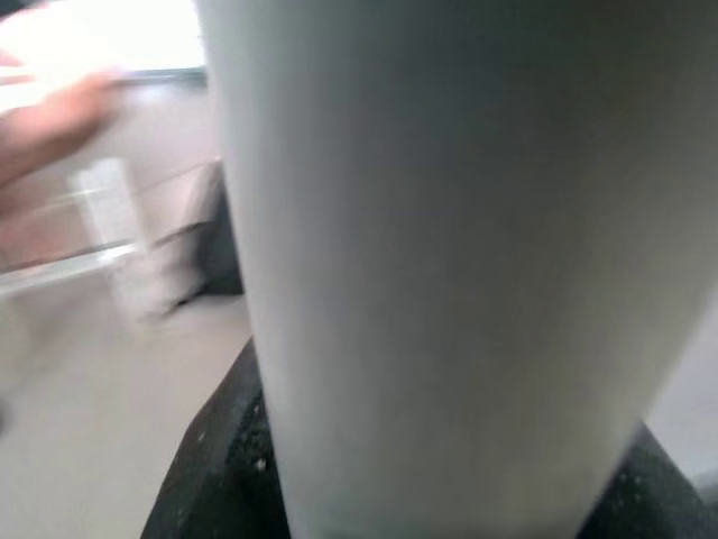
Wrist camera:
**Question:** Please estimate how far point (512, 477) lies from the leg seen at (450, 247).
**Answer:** about 3.4 centimetres

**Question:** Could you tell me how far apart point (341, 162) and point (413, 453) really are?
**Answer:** about 3.7 centimetres

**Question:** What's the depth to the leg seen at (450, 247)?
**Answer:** about 4.4 centimetres

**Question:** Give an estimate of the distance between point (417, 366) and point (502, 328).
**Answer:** about 1.0 centimetres

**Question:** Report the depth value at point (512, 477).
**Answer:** about 5.8 centimetres

